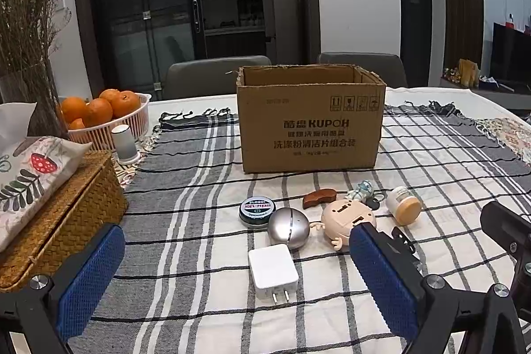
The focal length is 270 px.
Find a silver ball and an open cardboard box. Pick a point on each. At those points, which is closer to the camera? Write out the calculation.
Silver ball: at (287, 228), depth ≈ 30.3 cm
Open cardboard box: at (310, 120), depth ≈ 39.7 cm
Comparison: 30.3 < 39.7
Answer: silver ball
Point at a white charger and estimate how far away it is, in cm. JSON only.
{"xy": [273, 269], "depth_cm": 25.9}
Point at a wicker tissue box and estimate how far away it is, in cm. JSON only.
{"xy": [39, 223], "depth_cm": 23.4}
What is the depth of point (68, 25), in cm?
148.8
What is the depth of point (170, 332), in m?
0.218
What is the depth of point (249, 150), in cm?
43.3
